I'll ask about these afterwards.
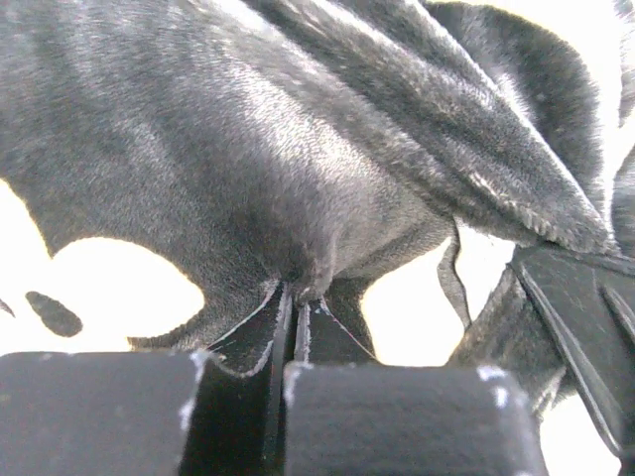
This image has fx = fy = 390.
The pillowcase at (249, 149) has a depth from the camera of 12.5 cm.
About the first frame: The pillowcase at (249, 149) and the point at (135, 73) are 4.2 cm apart.
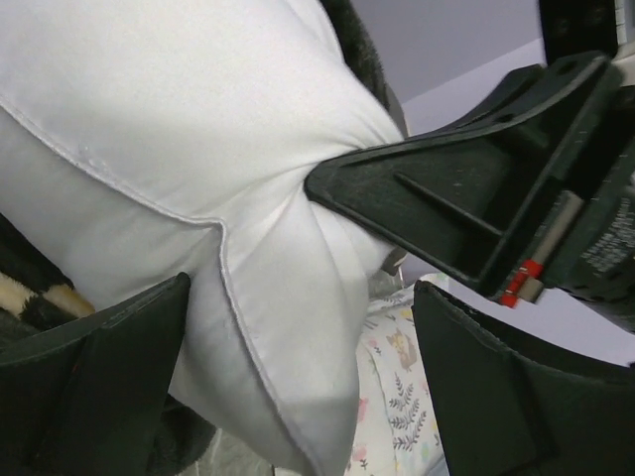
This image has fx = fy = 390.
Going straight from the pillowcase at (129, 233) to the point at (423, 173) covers 10.7 cm.
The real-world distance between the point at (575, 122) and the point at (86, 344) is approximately 16.4 cm.
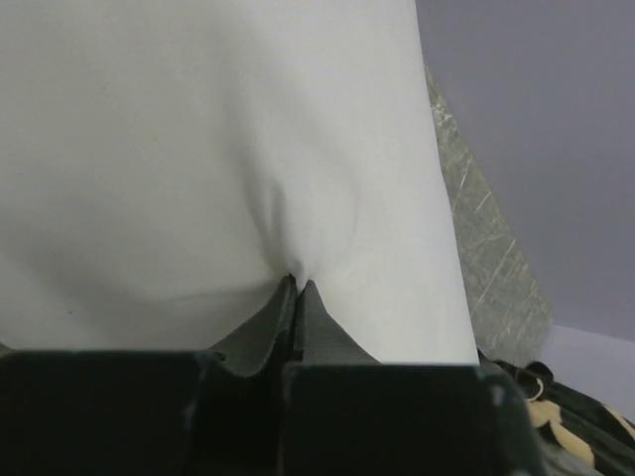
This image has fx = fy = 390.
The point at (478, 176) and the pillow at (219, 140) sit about 55.0 cm from each other.
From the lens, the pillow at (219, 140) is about 17.4 cm away.
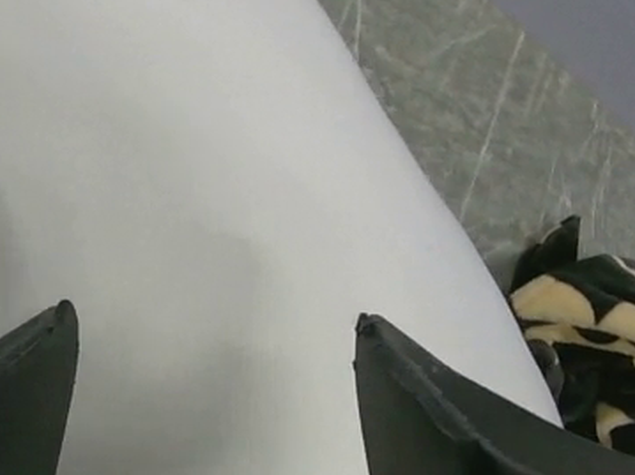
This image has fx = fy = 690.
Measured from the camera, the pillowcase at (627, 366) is 54.3 cm away.
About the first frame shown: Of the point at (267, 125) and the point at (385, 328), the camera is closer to the point at (267, 125).
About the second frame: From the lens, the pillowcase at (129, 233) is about 13.4 cm away.
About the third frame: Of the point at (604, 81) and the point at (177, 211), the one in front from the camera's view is the point at (177, 211).
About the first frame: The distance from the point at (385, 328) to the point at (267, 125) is 8.8 cm.
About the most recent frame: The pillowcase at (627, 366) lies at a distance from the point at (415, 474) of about 49.5 cm.
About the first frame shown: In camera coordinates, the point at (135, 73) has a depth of 11.9 cm.
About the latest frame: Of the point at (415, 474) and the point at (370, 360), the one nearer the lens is the point at (415, 474).
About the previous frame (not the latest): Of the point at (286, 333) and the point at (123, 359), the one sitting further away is the point at (286, 333).
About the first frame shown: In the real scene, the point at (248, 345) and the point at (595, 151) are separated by 13.4 cm, point to point.
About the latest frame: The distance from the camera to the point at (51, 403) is 12.5 cm.
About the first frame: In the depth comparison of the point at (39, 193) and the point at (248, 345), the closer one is the point at (248, 345).
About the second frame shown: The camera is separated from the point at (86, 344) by 8.4 cm.
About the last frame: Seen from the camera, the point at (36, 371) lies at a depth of 11.5 cm.
